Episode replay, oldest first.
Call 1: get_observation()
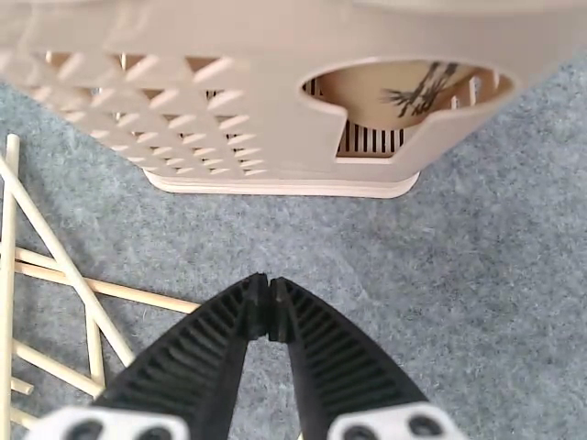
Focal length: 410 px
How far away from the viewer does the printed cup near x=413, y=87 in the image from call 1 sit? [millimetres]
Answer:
107
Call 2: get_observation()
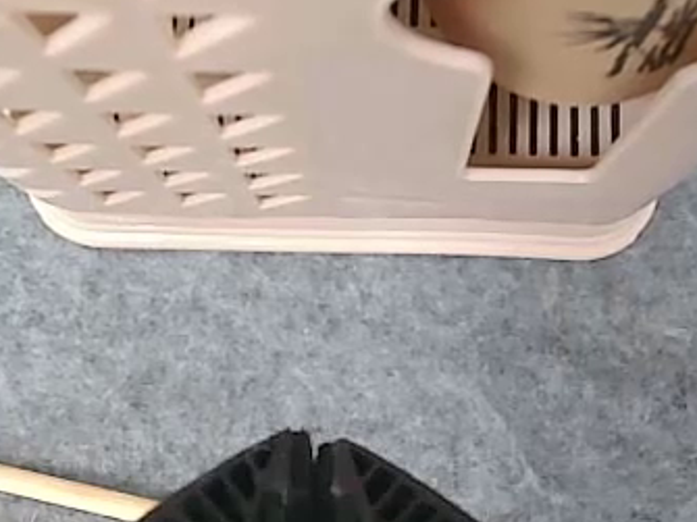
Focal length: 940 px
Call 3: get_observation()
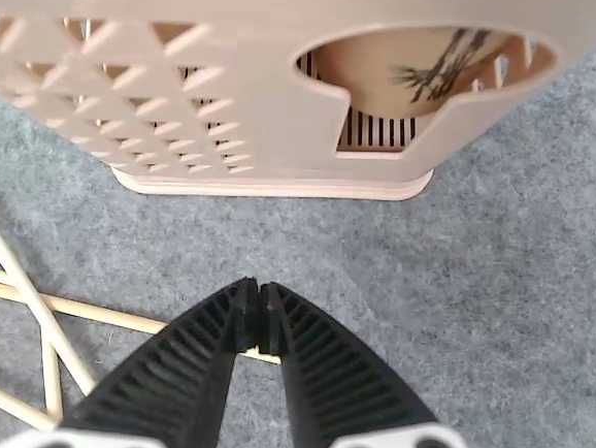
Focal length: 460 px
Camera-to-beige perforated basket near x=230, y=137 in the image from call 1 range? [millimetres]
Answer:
138
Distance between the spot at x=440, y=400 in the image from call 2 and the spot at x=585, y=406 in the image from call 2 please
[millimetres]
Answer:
32
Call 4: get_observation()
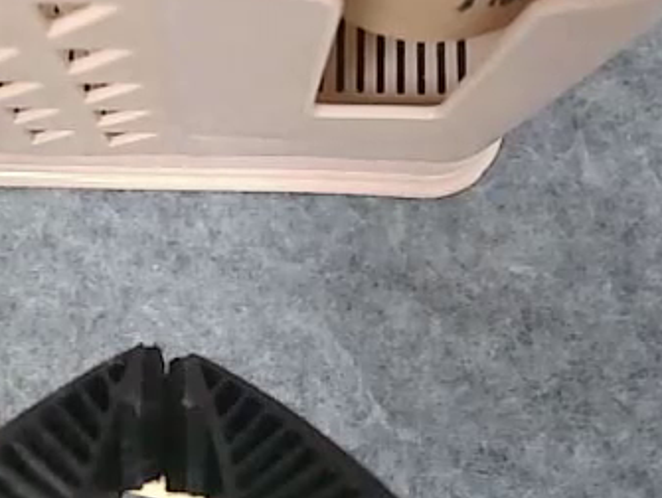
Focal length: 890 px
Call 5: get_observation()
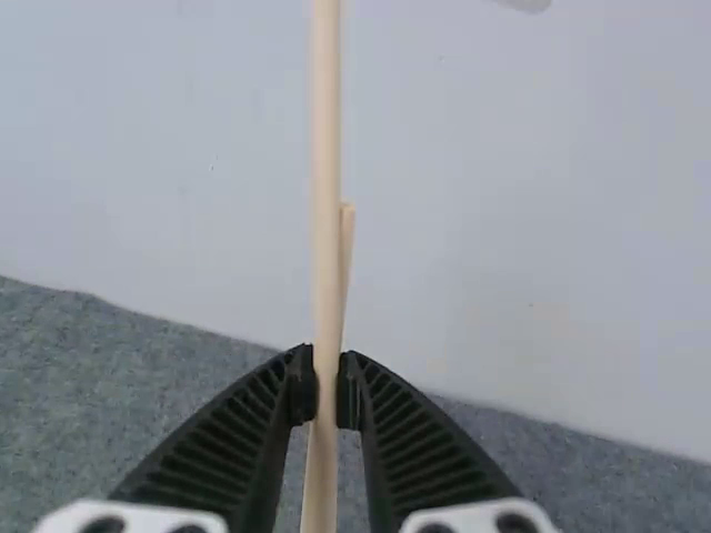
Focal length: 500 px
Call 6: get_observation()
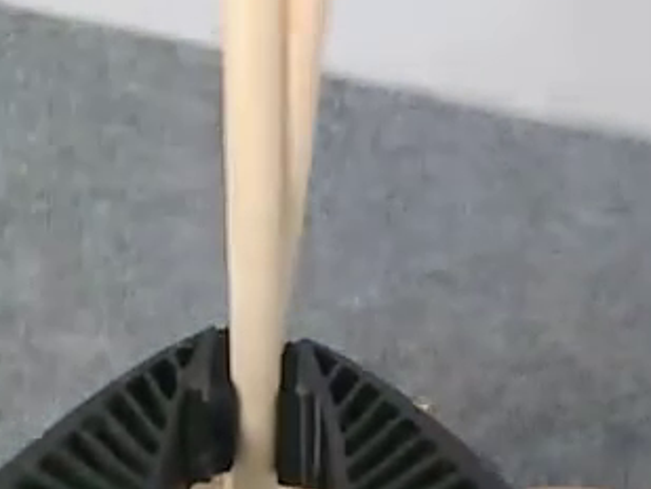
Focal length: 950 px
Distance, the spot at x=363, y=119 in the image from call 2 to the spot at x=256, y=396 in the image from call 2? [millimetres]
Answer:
94
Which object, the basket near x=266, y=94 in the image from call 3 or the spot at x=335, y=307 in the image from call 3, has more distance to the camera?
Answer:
spot at x=335, y=307 in the image from call 3
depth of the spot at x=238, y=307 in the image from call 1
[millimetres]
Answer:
114
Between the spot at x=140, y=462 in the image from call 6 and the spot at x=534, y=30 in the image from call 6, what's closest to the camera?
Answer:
spot at x=140, y=462 in the image from call 6
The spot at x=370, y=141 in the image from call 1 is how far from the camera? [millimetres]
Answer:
154
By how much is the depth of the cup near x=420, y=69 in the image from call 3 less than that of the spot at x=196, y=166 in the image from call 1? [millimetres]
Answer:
74
